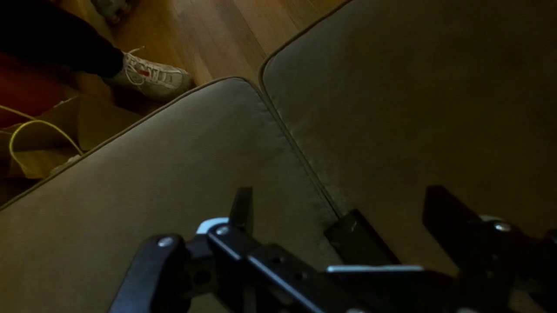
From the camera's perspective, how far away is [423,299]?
85 mm

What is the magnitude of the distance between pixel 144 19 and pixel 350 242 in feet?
3.295

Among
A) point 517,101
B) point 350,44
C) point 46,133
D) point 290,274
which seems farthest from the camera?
point 46,133

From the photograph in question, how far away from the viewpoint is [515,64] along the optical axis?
35.8cm

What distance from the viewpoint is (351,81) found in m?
0.403

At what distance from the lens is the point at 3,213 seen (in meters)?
0.475

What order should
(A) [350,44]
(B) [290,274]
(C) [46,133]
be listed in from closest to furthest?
(B) [290,274], (A) [350,44], (C) [46,133]

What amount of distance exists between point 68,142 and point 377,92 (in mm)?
578

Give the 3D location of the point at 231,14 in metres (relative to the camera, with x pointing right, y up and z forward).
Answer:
(-0.147, 0.436, 0.967)

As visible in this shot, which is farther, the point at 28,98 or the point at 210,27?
the point at 210,27

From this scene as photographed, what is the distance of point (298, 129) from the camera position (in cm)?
42.0

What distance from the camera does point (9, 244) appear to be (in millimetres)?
456

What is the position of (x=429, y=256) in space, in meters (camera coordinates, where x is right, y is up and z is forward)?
(0.165, -0.109, 0.353)

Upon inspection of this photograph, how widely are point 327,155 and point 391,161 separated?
0.076 meters

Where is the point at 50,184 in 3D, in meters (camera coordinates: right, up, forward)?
(-0.338, -0.039, 0.470)

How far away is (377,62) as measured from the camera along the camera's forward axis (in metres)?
0.398

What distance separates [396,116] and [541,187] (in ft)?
0.539

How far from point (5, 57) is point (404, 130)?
29.51 inches

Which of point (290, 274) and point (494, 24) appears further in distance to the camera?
point (494, 24)

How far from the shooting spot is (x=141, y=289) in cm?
8.6

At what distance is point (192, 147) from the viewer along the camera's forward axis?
1.437ft

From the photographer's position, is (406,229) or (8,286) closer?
(406,229)

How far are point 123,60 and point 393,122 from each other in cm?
77.6
